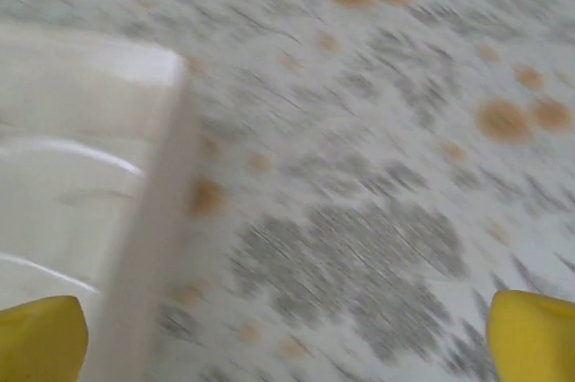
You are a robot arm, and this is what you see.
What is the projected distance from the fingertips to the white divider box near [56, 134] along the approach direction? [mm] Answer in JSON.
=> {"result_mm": 246}
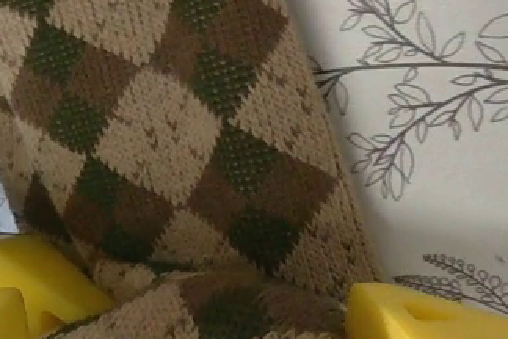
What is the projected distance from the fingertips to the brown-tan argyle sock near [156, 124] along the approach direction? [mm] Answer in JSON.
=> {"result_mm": 46}
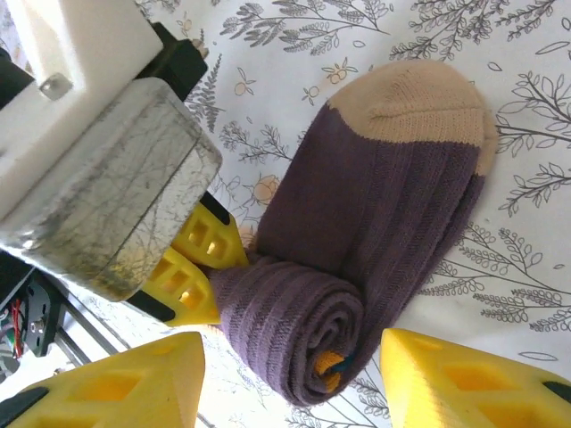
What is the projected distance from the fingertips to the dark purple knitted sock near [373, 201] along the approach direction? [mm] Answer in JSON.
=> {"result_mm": 63}
